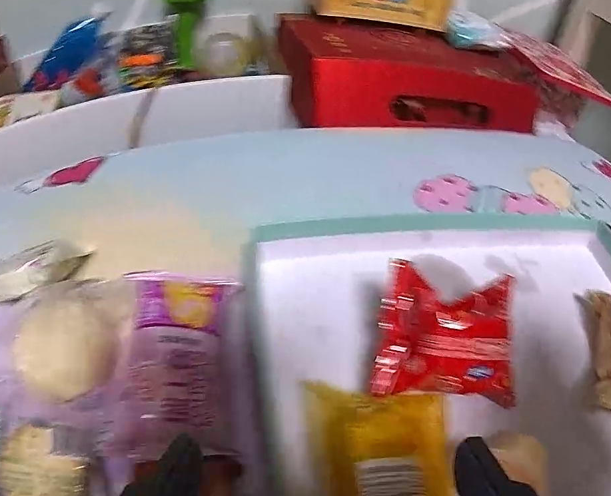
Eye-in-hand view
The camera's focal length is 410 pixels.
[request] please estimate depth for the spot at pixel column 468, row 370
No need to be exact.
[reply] 7 in
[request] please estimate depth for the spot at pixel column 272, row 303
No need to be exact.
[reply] 9 in
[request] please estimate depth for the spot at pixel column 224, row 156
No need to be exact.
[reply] 14 in
